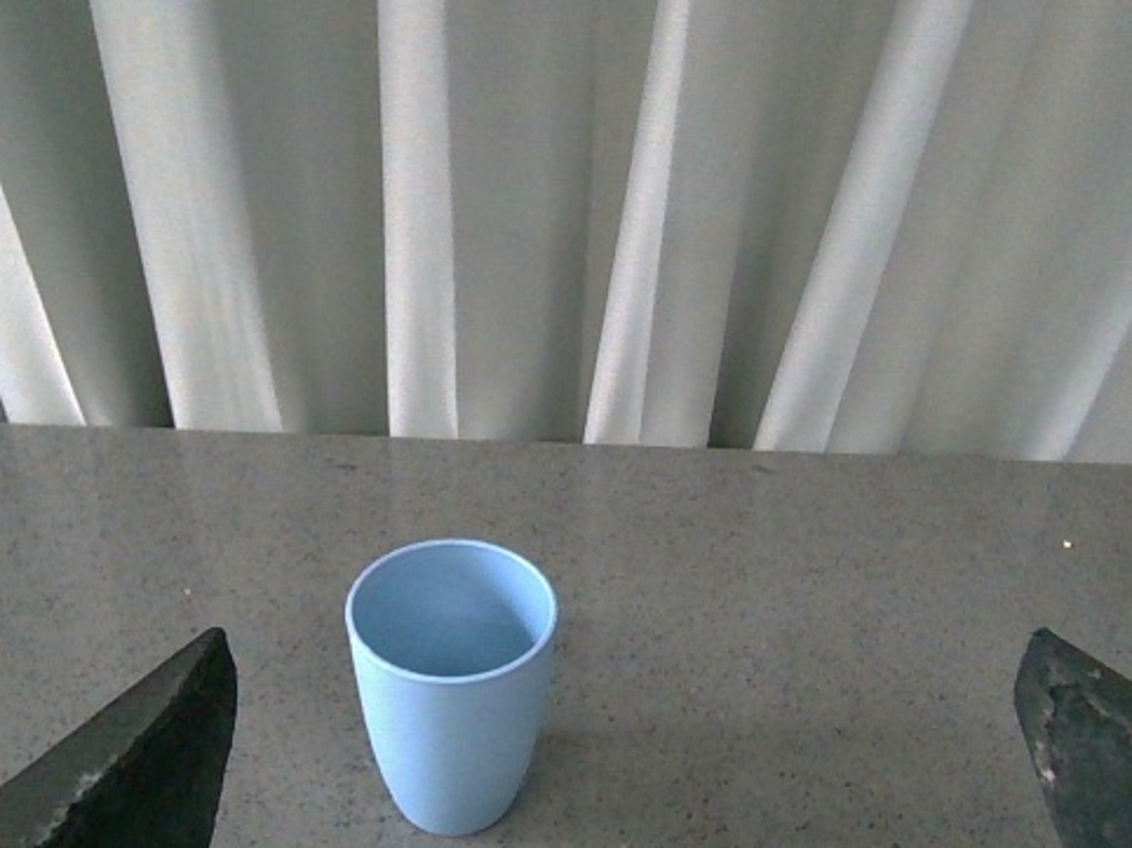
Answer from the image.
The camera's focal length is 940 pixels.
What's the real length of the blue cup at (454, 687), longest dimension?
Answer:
118 millimetres
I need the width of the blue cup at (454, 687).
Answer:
71 millimetres
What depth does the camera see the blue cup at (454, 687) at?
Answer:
314 millimetres
